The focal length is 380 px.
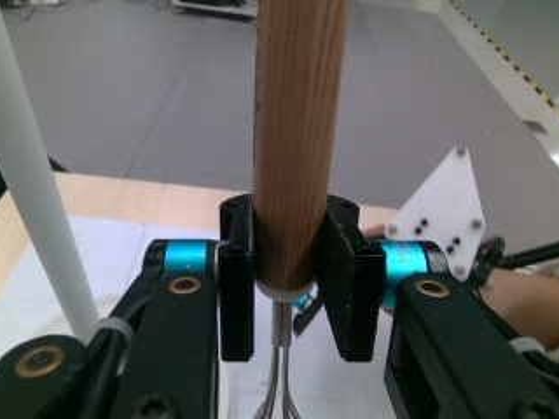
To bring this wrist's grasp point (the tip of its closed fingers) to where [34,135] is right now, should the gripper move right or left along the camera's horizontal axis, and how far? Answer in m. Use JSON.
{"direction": "left", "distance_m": 0.099}

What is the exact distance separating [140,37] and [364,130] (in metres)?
1.510

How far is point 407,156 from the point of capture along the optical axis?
1.795m

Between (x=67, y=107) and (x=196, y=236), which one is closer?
(x=196, y=236)

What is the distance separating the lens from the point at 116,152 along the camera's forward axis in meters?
1.501

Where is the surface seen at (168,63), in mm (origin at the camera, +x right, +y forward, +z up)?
(-634, 2115, 832)

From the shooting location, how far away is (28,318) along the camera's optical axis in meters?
0.365

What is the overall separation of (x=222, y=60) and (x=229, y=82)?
281 mm

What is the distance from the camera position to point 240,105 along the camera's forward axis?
1.914 meters

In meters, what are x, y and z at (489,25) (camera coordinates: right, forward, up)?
(1.765, 3.319, 1.553)

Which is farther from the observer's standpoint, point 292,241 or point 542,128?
point 542,128

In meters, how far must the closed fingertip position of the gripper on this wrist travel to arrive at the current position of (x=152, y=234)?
0.391

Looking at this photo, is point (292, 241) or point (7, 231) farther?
point (7, 231)

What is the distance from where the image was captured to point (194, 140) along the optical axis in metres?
1.646

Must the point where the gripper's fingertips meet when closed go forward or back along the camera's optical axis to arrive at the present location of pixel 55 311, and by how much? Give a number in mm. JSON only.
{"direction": "forward", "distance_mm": 261}

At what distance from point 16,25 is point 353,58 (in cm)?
211.5

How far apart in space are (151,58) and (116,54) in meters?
0.197

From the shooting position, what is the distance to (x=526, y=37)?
10.470 ft

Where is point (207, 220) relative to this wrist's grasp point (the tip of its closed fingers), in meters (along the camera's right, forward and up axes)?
(-0.101, 0.405, -0.008)

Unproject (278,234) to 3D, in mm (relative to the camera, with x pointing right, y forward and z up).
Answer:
(0, 95, -6)

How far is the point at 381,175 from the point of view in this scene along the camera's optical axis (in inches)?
65.06

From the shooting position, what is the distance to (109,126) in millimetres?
1609

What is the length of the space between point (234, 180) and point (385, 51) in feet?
5.922

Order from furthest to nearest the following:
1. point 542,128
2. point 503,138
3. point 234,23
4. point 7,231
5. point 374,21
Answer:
point 374,21
point 234,23
point 542,128
point 503,138
point 7,231

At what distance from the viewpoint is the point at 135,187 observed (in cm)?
54.4

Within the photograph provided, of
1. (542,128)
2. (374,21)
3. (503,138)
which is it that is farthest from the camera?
(374,21)
